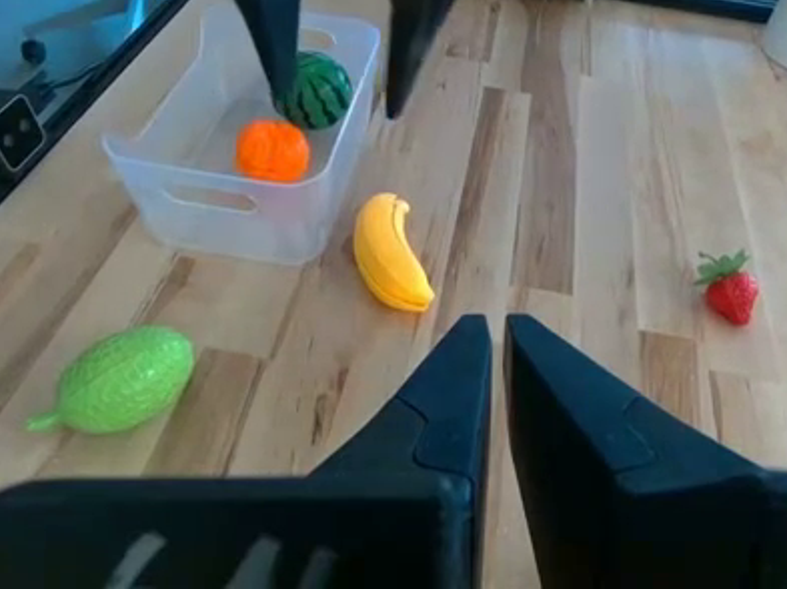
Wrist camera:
**Question:** Of the two upright gridlines in a rule-of-thirds overlay, which one, left or right, is more distant from the strawberry at (729,285)?
**Answer:** left

**Question:** A sideways reach starts at the strawberry at (729,285) and ends at the banana. Which image direction is that, right or left?
**Answer:** left

